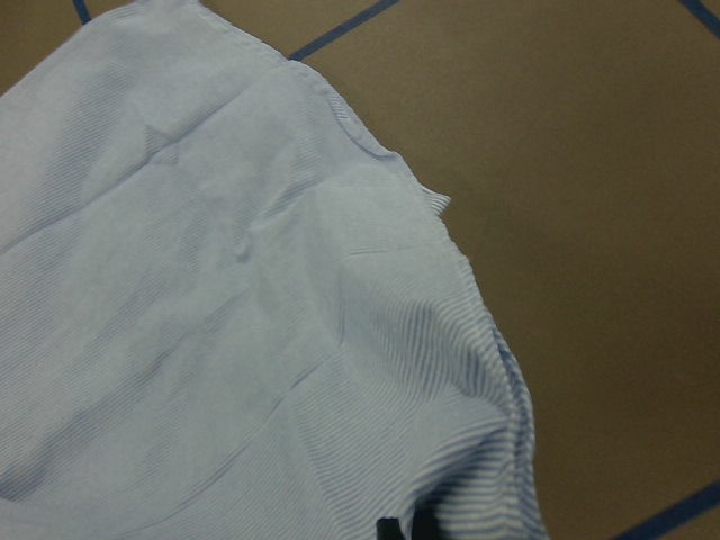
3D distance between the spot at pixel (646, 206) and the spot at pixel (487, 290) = 11 cm
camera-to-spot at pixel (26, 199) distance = 38 cm
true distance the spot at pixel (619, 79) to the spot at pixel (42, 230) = 41 cm
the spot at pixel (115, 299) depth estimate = 33 cm
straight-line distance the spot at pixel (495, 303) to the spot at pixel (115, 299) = 24 cm
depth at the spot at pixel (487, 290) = 33 cm
